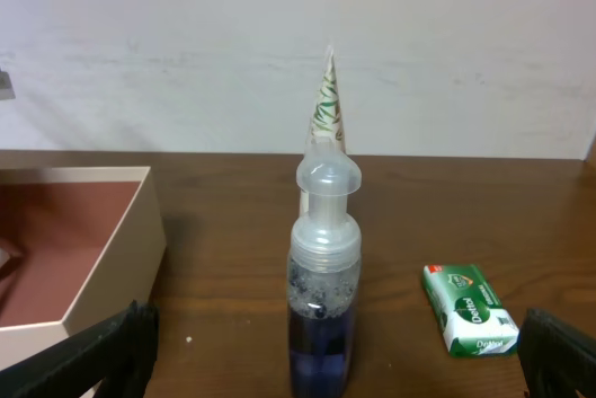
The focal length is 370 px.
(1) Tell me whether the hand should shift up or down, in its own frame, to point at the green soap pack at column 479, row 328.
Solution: Move down.
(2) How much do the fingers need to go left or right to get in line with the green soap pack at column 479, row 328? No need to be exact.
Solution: My estimate is 11 centimetres right.
